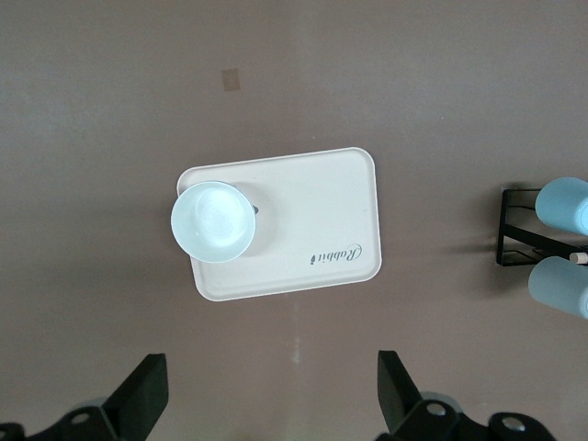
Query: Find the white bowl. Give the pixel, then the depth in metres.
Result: <213, 221>, 0.549 m
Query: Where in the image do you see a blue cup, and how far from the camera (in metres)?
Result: <565, 205>, 0.467 m
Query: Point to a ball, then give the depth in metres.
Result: not visible
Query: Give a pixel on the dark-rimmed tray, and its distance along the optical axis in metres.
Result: no dark-rimmed tray in view
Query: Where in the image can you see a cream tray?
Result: <312, 211>
